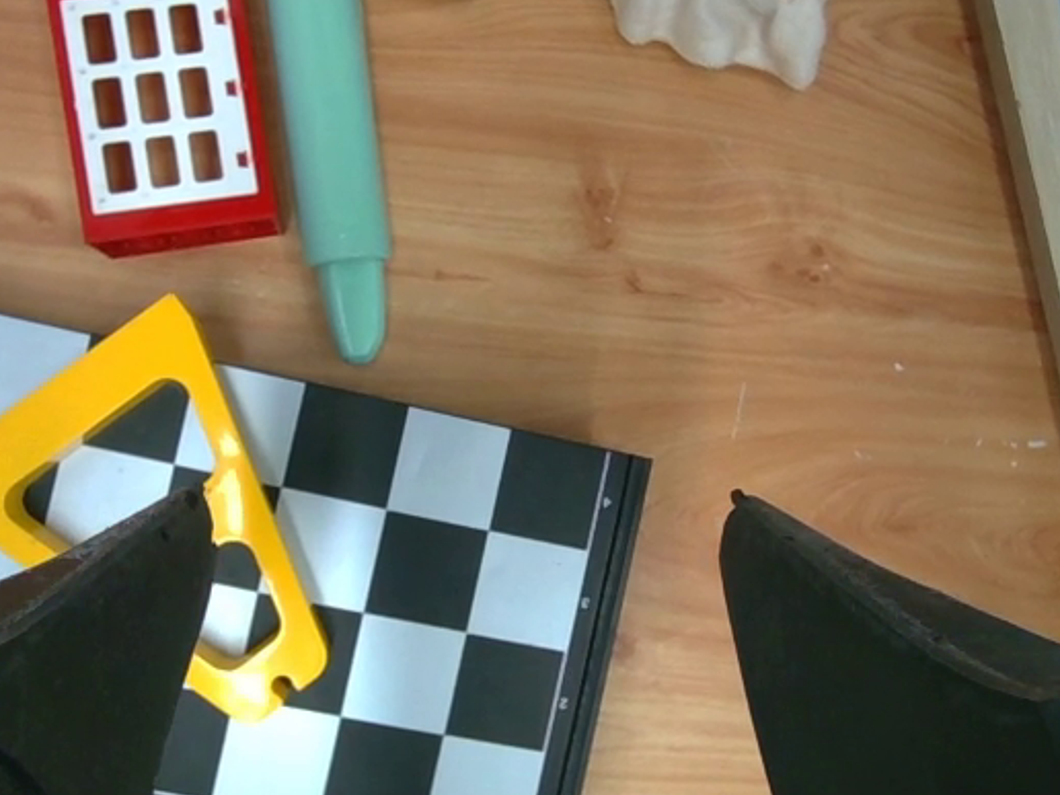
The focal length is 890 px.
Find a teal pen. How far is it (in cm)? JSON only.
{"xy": [321, 79], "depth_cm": 30.4}
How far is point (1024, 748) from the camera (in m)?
0.069
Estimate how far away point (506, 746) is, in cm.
30.3
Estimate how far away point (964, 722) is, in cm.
7.7
